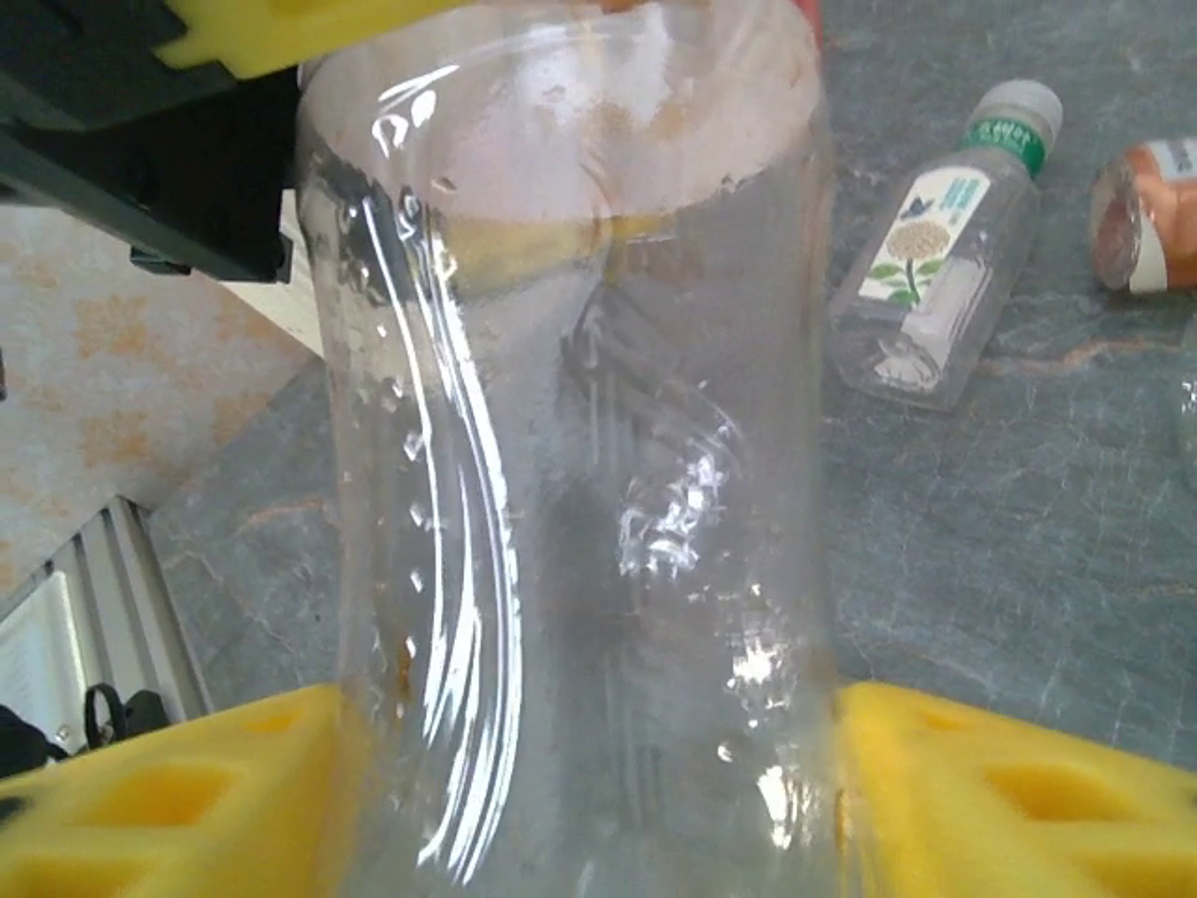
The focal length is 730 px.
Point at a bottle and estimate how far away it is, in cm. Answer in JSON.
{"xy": [917, 307], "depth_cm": 29.1}
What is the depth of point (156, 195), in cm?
8.8
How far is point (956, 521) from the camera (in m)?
0.30
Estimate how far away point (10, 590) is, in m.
0.58
